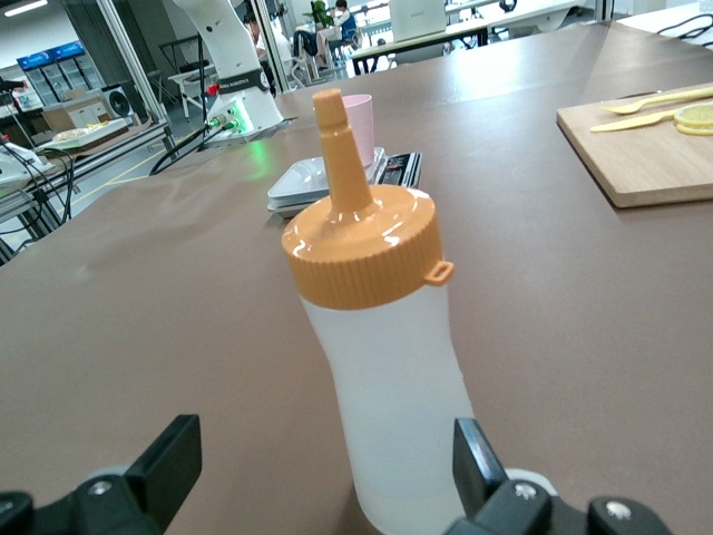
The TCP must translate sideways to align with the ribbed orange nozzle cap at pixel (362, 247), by 1 centimeter right.
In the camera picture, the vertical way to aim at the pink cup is up.
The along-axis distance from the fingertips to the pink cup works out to 39 centimeters.
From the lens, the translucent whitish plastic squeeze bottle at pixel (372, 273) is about 13 centimeters away.
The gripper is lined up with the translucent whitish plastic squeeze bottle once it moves 1 centimeter right and 6 centimeters up.
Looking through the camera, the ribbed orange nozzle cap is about 13 centimeters away.
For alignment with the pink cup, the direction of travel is right.
